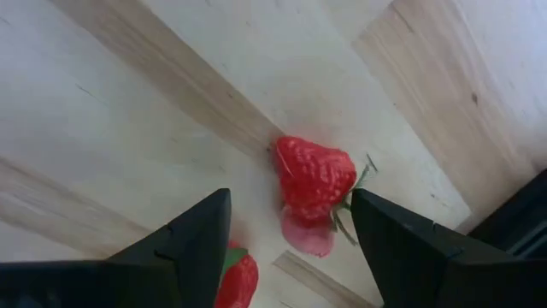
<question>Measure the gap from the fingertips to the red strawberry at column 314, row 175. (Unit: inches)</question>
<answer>Estimated at 0.5 in.</answer>
